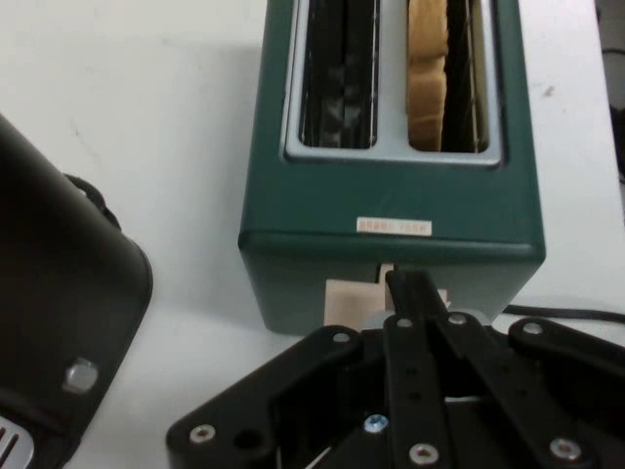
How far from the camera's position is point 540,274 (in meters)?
0.407

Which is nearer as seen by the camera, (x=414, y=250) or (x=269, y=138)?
(x=414, y=250)

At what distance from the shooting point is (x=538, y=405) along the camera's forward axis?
0.346 ft

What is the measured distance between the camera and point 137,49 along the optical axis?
49.5 centimetres

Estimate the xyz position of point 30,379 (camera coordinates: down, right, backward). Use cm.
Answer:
(7.2, -14.0, -29.5)

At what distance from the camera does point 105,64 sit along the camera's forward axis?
0.488m

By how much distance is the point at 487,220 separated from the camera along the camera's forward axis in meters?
0.241

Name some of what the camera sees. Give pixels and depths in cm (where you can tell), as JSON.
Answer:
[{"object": "beige lever", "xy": [346, 299]}, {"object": "bread", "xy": [427, 68], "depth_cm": 25.0}]

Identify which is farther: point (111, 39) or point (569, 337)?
point (111, 39)

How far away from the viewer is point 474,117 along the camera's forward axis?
0.280 metres

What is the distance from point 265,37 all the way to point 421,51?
0.280 ft

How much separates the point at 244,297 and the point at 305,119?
165 mm

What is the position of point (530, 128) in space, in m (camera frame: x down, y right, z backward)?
(-0.047, 0.096, -0.263)

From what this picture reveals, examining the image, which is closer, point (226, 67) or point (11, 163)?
point (11, 163)

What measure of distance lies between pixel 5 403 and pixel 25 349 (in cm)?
3.6

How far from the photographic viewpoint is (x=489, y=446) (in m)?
0.105

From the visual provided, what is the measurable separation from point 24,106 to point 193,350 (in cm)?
24.8

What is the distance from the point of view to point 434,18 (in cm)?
24.3
